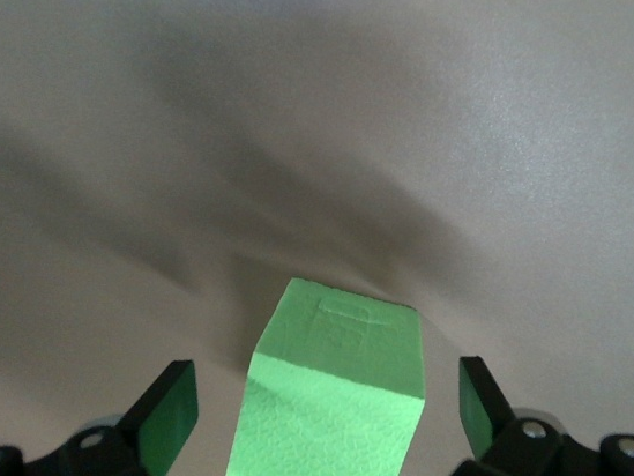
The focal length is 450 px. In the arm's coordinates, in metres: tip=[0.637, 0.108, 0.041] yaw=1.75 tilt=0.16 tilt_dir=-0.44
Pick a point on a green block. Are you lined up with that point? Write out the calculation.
Green block: pixel (334, 400)
Going straight down, the gripper lands at: (329, 363)
Offset right in the image ≈ 0.004 m
Offset up in the image ≈ -0.001 m
Image right, in the arm's axes = (cos(yaw), sin(yaw)) = (cos(1.75), sin(1.75)) = (-0.178, 0.984)
Image up, in the arm's axes = (-sin(yaw), cos(yaw)) = (-0.984, -0.178)
Move = offset right × image right + offset up × image up = 0.004 × (-0.178, 0.984) + (-0.001) × (-0.984, -0.178) = (0.000, 0.004) m
Target = tip + move = (0.637, 0.108) + (0.000, 0.004) = (0.637, 0.112) m
Distance to move = √(0.000² + 0.004²) = 0.004 m
Lined up (within 0.02 m)? 0.004 < 0.02, so yes
